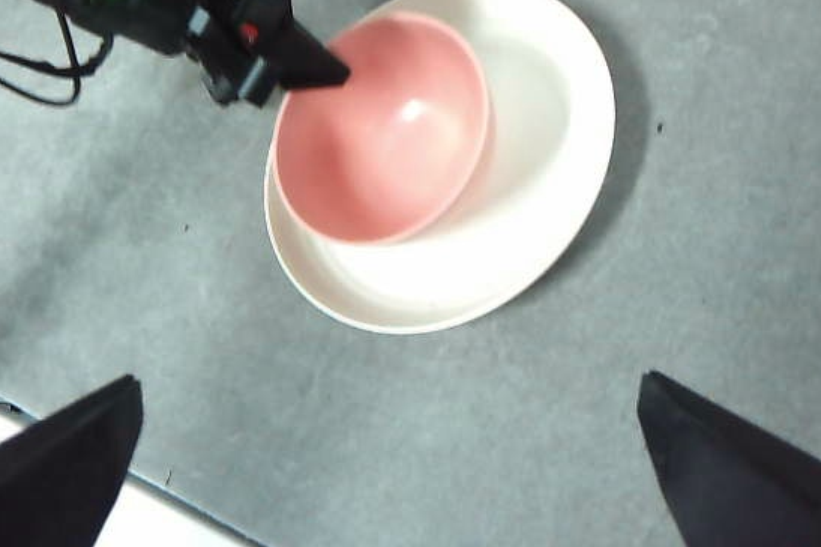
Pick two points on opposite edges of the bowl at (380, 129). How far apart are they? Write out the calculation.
Real size ≈ 12.0 cm
Edge pixels: (307, 224), (461, 40)
Apparent size = sqrt((461 - 307)^2 + (224 - 40)^2) = 240 px
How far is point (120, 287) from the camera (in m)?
0.468
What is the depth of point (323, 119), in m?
0.377
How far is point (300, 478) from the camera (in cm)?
35.5
